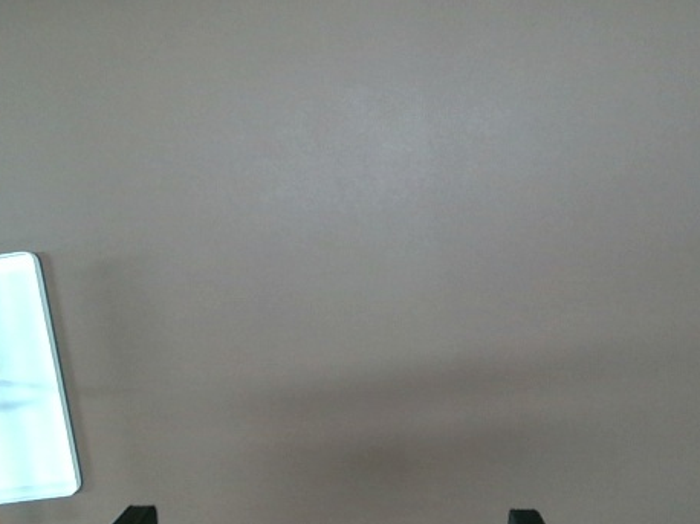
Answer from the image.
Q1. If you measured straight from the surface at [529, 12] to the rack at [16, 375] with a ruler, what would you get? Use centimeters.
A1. approx. 58.1cm

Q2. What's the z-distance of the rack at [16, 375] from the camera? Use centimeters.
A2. approx. 57.3cm

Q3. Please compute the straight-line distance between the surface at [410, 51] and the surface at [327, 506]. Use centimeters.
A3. approx. 42.7cm

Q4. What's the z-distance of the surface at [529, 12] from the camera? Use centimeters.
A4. approx. 52.1cm

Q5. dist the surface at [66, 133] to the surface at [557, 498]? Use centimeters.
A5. approx. 57.1cm

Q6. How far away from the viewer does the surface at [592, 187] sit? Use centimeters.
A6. approx. 52.1cm

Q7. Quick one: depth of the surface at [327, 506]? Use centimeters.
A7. approx. 55.5cm

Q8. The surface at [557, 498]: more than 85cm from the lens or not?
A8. no

